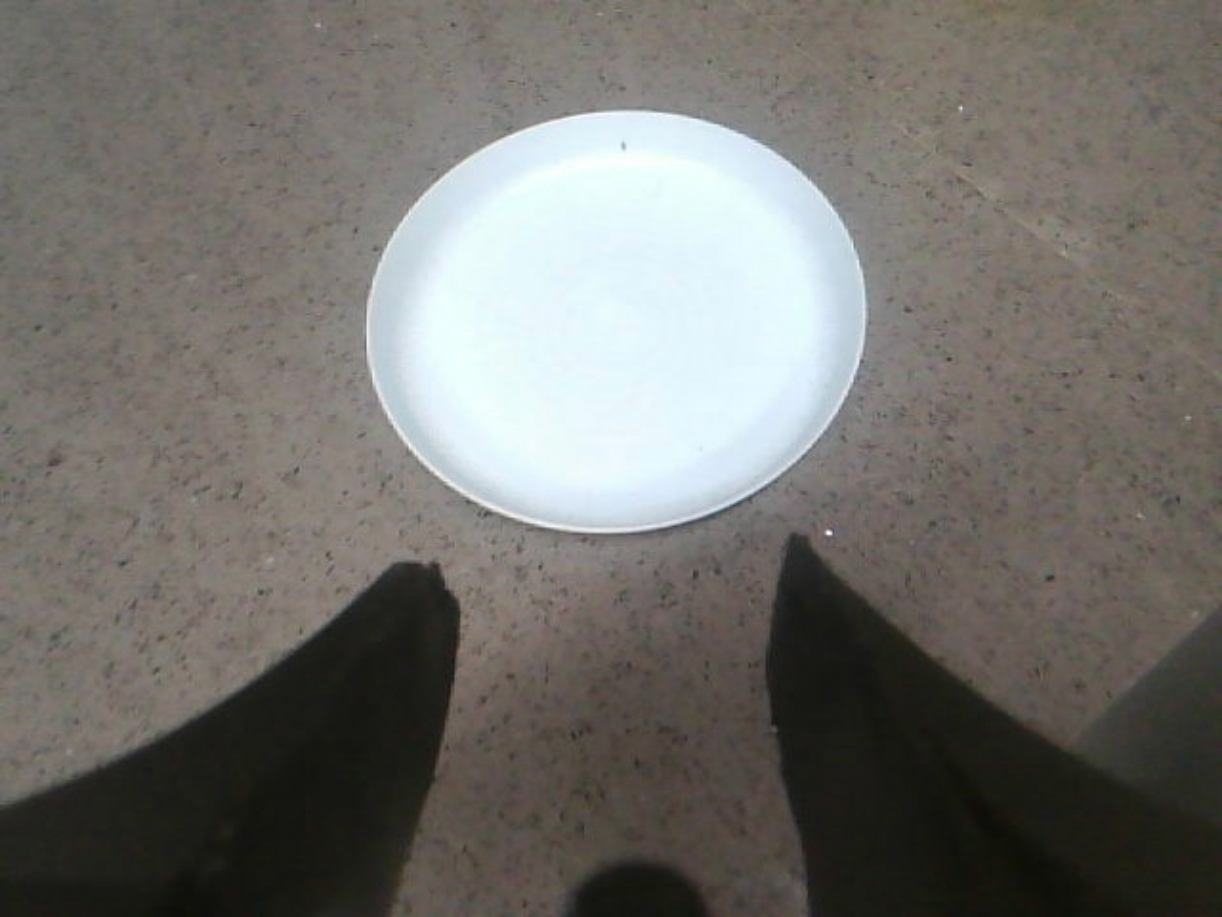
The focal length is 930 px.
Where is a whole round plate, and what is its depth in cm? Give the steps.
Pixel: (615, 316)
Endpoints: (367, 322), (865, 322)
Span in pixels = 865 − 367 = 498 px
Real span ≈ 18.2 cm
Distance from the camera = focal length × real span / span in pixels = 930 × 18.2 / 498 = 34.0 cm
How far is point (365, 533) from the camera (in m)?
0.330
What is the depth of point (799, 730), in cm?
11.1
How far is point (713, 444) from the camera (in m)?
0.333
